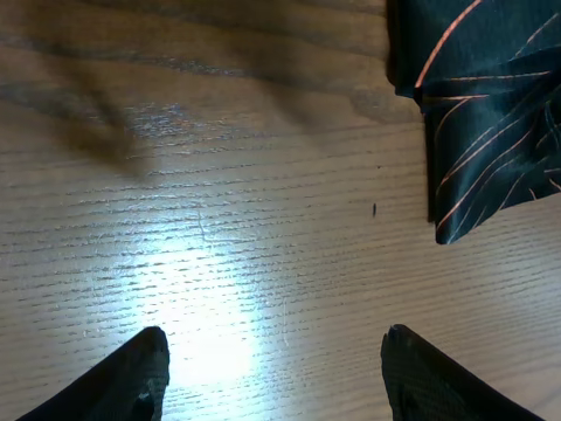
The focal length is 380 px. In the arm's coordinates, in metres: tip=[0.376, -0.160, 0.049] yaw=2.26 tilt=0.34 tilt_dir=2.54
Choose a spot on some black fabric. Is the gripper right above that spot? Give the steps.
Black fabric: at (521, 71)
Going straight down, the gripper lands at: (226, 247)
Offset right in the picture ~ 0.126 m
Offset up in the picture ~ 0.065 m
Picture right, in the arm's axes = (cos(yaw), sin(yaw)) = (cos(2.26), sin(2.26)) = (-0.636, 0.772)
Picture up, in the arm's axes = (-sin(yaw), cos(yaw)) = (-0.772, -0.636)
Move = offset right * picture right + offset up * picture up = 0.126 * (-0.636, 0.772) + 0.065 * (-0.772, -0.636) = (-0.130, 0.056) m
Target = tip + move = (0.376, -0.160) + (-0.130, 0.056) = (0.246, -0.104) m
Length of the move = sqrt((-0.130)**2 + 0.056**2) = 0.142 m
Lined up (within 0.02 m)? 0.142 >= 0.02, so no
